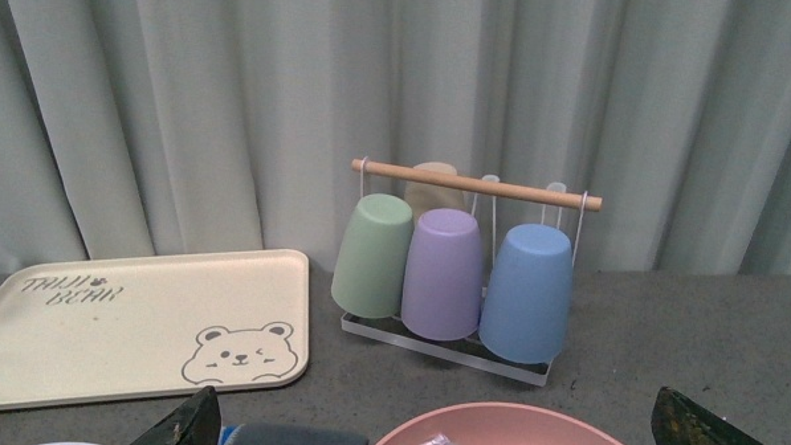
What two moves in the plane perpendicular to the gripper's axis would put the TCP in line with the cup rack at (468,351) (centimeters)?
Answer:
Move the gripper 8 cm right and 26 cm down.
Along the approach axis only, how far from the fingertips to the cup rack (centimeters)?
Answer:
That'd be 35 cm.
